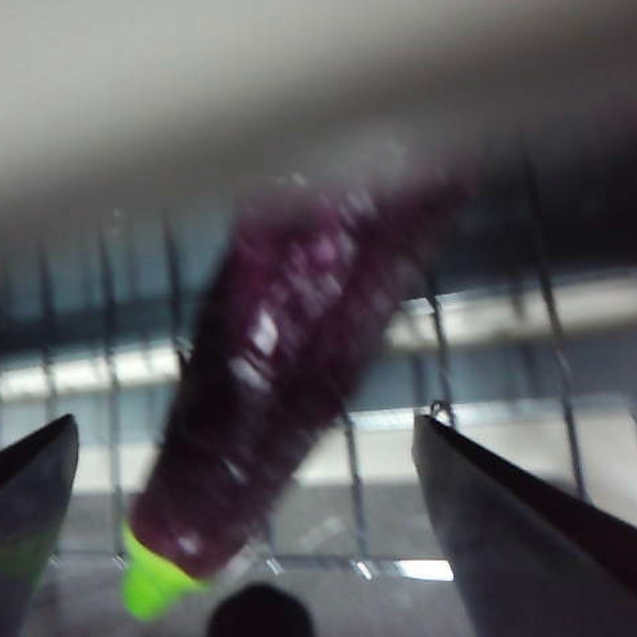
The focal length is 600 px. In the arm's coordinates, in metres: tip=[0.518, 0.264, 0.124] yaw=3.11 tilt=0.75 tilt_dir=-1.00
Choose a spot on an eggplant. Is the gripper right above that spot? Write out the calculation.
Eggplant: at (319, 267)
Spot straight below the gripper: (251, 429)
Offset right in the picture ≈ 0.025 m
Offset up in the picture ≈ 0.028 m
Picture right, in the arm's axes = (cos(yaw), sin(yaw)) = (cos(3.11), sin(3.11)) = (-1.000, 0.032)
Picture up, in the arm's axes = (-sin(yaw), cos(yaw)) = (-0.032, -1.000)
Move = offset right × picture right + offset up × picture up = 0.025 × (-1.000, 0.032) + 0.028 × (-0.032, -1.000) = (-0.026, -0.027) m
Target = tip + move = (0.518, 0.264) + (-0.026, -0.027) = (0.492, 0.237) m
Length of the move = √((-0.026)² + (-0.027)²) = 0.037 m
Lined up (within 0.02 m)? 0.037 ≥ 0.02, so no
